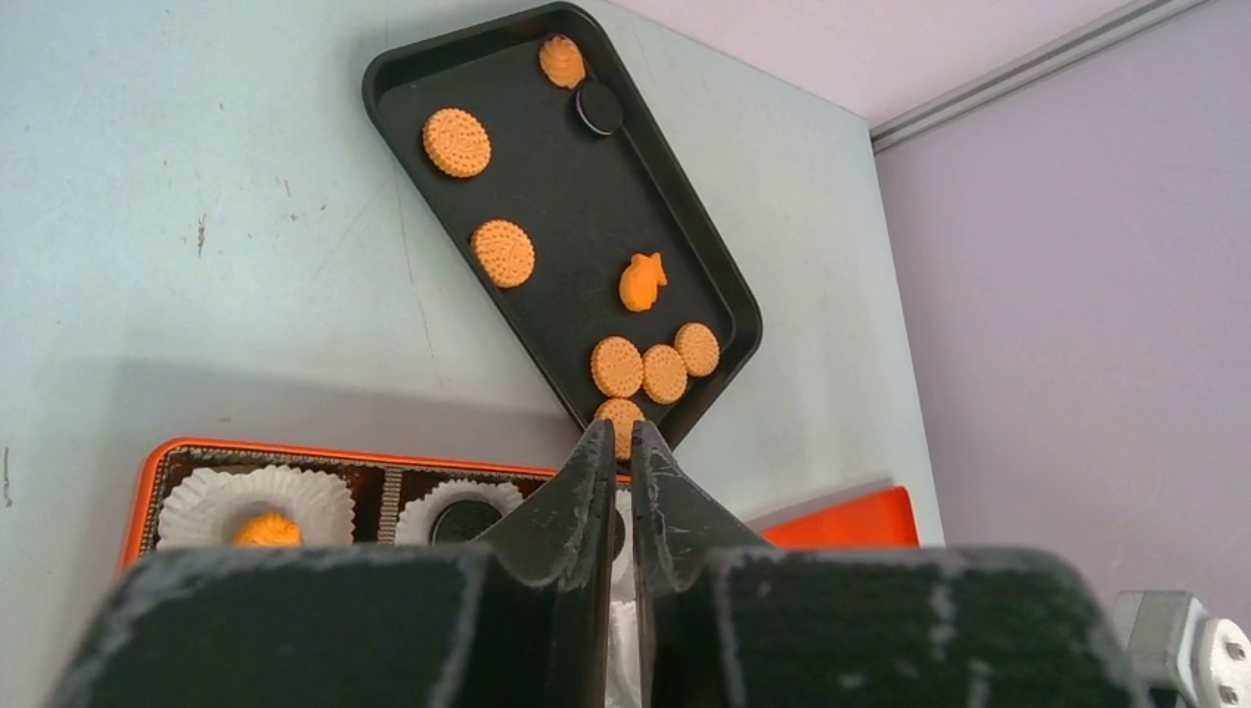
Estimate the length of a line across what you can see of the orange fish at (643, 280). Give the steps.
Actual size ≈ 4.6 cm
Edges: (643, 255), (643, 310)
Size in the image = 310 - 255 = 55 px
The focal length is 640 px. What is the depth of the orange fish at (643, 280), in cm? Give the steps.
Depth = focal length · actual size / size in the image = 640 · 4.6 / 55 = 53.5 cm
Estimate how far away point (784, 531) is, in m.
0.596
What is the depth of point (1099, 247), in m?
0.719
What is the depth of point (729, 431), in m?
0.578
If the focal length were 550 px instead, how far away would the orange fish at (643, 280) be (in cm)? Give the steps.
Depth = focal length · actual size / size in the image = 550 · 4.6 / 55 = 46.0 cm
